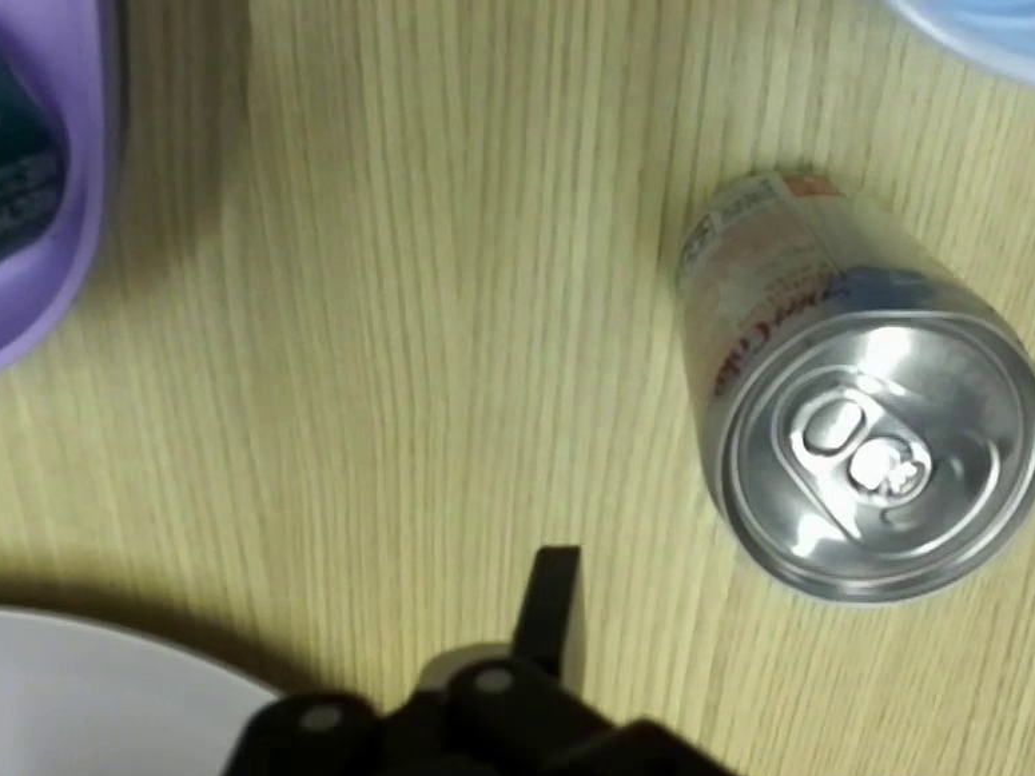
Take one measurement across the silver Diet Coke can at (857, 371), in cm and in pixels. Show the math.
Real size ≈ 5.3 cm
Edge pixels: (725, 521), (946, 272)
Apparent size = √((946 − 725)² + (521 − 272)²) = 333 px
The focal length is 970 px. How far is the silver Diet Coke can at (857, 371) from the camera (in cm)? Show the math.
Depth = focal length × real size / apparent size = 970 × 5.3 / 333 = 15.4 cm
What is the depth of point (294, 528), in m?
0.28
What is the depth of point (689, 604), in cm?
29.2
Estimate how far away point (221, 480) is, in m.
0.27
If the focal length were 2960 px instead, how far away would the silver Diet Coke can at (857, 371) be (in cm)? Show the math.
Depth = focal length × real size / apparent size = 2960 × 5.3 / 333 = 47.1 cm
